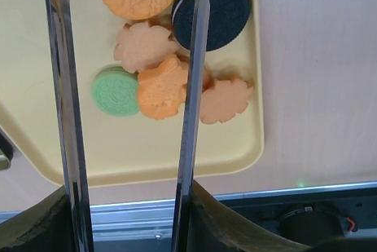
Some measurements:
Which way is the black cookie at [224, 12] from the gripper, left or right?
Right.
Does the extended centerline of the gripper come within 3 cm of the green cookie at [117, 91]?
No.
